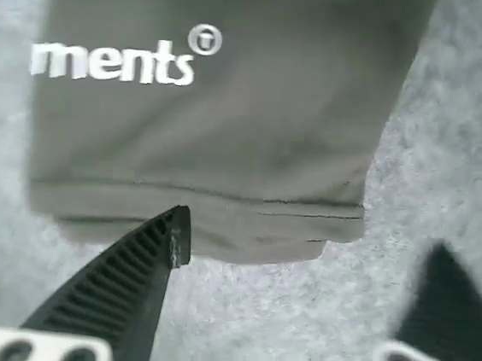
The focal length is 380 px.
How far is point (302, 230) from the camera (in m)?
0.211
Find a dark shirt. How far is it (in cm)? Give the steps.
Position in the image: (218, 113)
Endpoints: (32, 107), (393, 107)
Span in pixels = 393 - 32 = 361 px
Actual span ≈ 17.8 cm
Depth = focal length · actual span / span in pixels = 380 · 17.8 / 361 = 18.7 cm
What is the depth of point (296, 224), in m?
0.209
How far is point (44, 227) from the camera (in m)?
0.220
